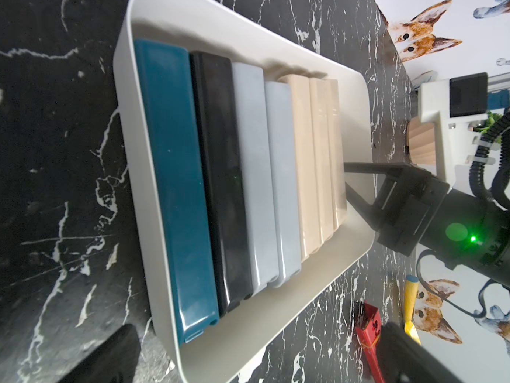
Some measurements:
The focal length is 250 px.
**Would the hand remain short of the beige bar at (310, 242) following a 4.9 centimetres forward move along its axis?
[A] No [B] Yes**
B

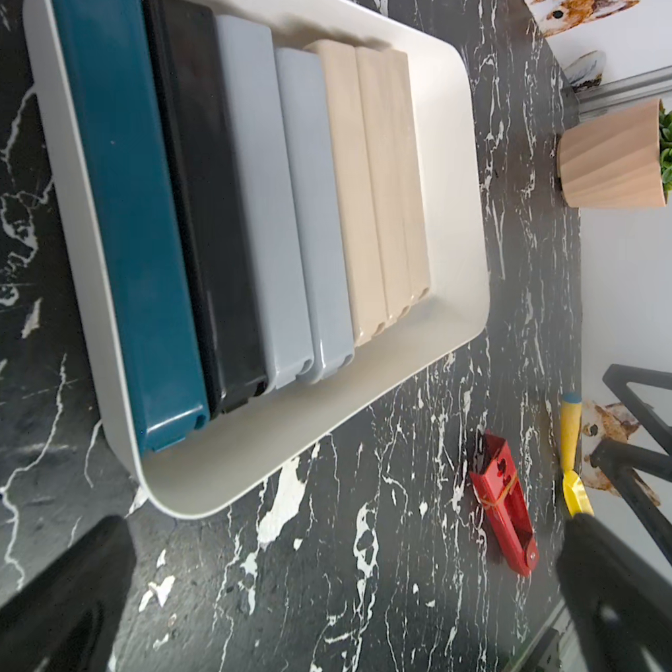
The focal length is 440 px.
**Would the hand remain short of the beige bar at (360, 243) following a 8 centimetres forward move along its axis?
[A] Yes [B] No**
A

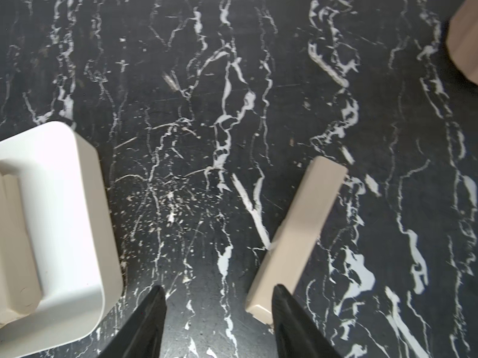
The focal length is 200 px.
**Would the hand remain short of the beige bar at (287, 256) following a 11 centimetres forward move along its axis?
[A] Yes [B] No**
B

